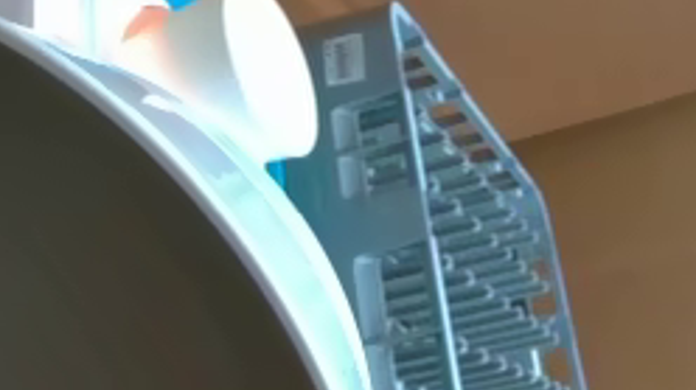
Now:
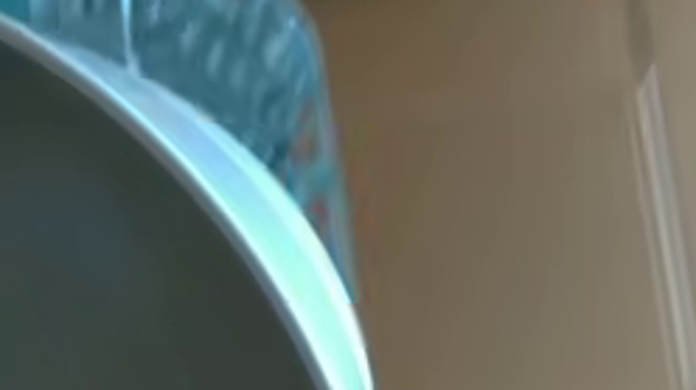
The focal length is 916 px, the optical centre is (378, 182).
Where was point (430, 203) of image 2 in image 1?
[666, 350]
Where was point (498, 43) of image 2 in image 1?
out of view
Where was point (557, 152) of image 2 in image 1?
out of view
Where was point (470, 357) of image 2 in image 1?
out of view
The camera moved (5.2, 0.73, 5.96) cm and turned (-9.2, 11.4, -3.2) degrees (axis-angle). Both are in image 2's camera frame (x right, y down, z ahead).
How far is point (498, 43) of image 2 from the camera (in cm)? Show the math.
Match in image 1: out of view, so can't triangulate
Depth ≈ 112.4 cm
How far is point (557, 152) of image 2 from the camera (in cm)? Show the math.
Match in image 1: out of view, so can't triangulate
Depth ≈ 109.1 cm
